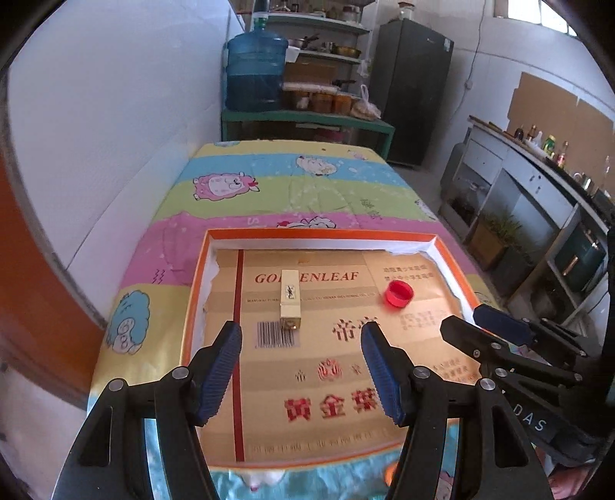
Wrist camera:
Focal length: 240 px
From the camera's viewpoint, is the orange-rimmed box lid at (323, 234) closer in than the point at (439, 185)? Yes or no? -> yes
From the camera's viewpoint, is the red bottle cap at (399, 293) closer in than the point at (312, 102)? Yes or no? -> yes
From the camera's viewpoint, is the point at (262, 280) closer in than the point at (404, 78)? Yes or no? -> yes
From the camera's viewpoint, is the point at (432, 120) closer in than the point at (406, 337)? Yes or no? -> no
